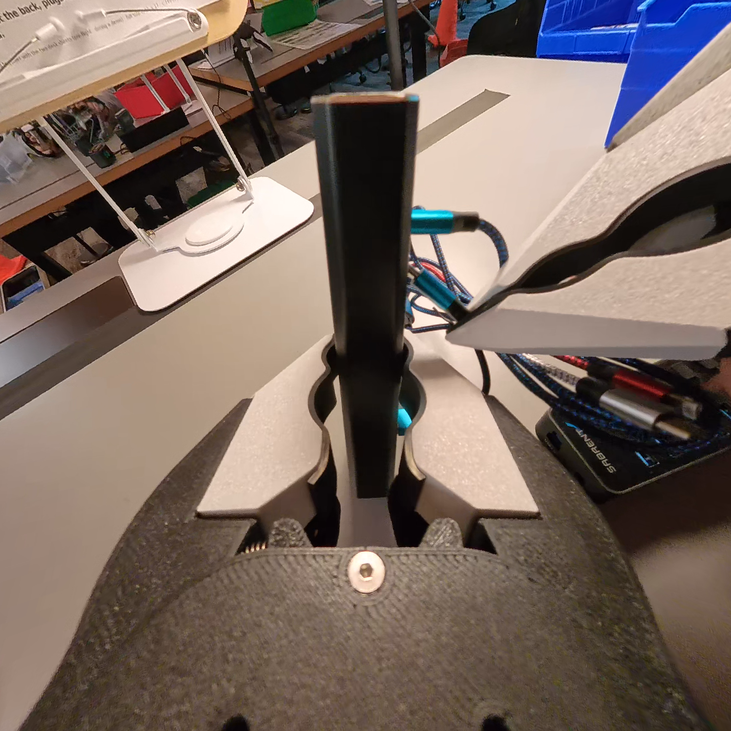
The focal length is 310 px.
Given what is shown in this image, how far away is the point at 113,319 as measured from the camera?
0.33 meters

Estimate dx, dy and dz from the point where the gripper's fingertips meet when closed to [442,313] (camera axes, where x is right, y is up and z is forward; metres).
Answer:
(0.059, 0.023, 0.080)

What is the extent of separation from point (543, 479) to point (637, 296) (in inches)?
1.88

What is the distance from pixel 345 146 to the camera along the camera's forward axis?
6.7cm

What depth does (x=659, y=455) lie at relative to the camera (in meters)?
0.14

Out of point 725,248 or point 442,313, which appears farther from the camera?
point 442,313

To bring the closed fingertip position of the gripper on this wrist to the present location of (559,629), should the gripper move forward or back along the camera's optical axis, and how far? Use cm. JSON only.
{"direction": "back", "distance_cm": 10.8}

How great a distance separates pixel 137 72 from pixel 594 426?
458 mm

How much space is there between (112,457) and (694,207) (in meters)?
0.34

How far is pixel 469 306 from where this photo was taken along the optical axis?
0.11 m

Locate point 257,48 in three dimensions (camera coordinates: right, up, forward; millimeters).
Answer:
(-534, 1576, 1523)

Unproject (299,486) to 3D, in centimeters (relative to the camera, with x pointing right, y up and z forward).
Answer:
(-1.5, -2.7, 6.9)

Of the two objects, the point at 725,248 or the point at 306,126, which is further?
the point at 306,126

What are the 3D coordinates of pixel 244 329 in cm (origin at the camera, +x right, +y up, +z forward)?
(-11.1, 3.3, 28.3)

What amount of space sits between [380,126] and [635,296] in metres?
0.07

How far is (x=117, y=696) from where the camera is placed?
3.9 centimetres

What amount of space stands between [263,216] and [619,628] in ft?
1.43

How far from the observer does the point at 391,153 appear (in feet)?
0.22

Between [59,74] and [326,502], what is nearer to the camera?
[326,502]

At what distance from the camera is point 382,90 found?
9.767 ft

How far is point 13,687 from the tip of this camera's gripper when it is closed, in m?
0.27

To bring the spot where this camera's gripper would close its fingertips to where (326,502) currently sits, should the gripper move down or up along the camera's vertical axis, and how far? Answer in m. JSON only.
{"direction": "down", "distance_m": 0.098}

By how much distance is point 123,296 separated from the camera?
0.35 meters

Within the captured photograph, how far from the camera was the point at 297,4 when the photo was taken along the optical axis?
60.26 inches

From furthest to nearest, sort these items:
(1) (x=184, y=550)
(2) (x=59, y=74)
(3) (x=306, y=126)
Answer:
1. (3) (x=306, y=126)
2. (2) (x=59, y=74)
3. (1) (x=184, y=550)

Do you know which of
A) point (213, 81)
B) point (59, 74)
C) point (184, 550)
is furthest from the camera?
point (213, 81)
